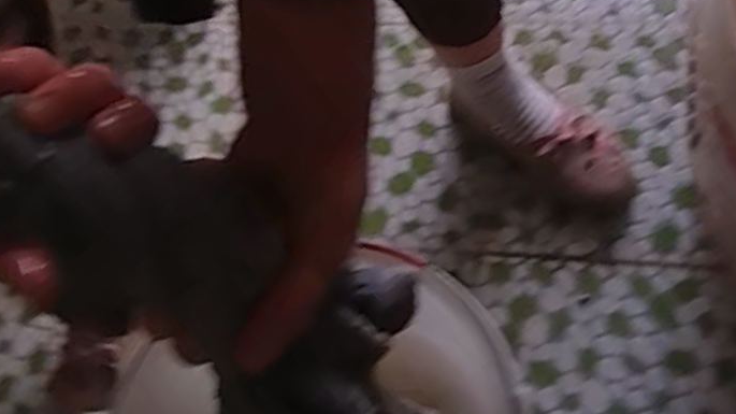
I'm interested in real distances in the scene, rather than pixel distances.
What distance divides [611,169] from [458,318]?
12.30 inches

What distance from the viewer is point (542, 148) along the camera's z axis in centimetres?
78.0

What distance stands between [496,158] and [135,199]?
1.937 ft

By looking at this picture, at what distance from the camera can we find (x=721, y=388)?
69.3 centimetres

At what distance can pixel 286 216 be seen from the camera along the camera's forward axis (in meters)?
0.319

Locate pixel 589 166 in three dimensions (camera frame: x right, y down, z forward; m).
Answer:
(0.227, -0.042, 0.783)

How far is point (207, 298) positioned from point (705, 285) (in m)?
0.582

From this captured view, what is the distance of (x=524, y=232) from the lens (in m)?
0.805

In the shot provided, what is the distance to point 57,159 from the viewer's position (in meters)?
0.295

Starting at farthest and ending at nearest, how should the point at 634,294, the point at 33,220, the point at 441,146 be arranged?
1. the point at 441,146
2. the point at 634,294
3. the point at 33,220

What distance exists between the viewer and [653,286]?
749 mm

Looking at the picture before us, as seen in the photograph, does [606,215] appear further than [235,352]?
Yes

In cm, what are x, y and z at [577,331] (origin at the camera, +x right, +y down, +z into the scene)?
(20.4, 12.1, 74.4)

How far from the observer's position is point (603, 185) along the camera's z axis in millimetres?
787

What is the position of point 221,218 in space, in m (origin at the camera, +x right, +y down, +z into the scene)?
(-0.056, 0.005, 0.310)

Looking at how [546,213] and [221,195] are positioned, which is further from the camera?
[546,213]

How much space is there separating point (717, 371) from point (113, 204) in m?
0.598

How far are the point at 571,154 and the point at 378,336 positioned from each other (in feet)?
1.655

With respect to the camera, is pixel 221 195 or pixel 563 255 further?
pixel 563 255

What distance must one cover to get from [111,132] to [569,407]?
53.9cm

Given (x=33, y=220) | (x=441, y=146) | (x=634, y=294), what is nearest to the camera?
(x=33, y=220)

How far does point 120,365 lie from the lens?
2.561 feet

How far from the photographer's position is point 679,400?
27.38 inches
